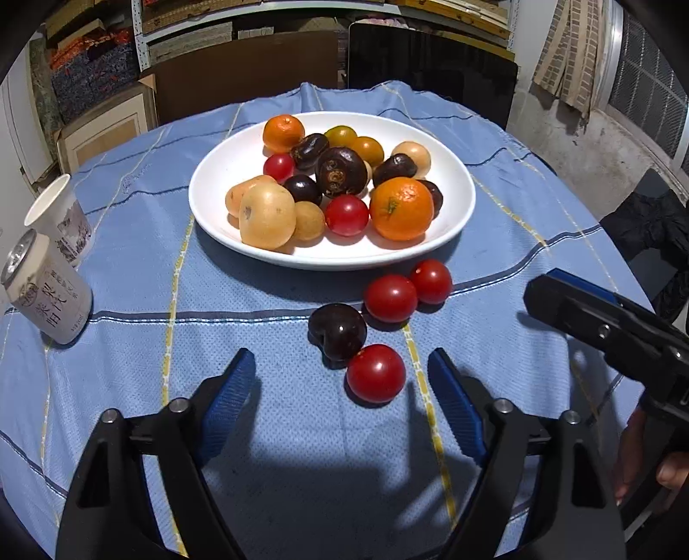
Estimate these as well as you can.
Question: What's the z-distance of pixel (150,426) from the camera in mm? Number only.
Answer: 63

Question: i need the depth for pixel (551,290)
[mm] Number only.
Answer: 81

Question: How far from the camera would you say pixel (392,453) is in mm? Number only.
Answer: 119

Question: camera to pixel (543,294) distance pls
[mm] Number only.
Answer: 84

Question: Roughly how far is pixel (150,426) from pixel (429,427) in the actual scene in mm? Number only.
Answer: 135

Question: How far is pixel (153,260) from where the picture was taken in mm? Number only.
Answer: 184

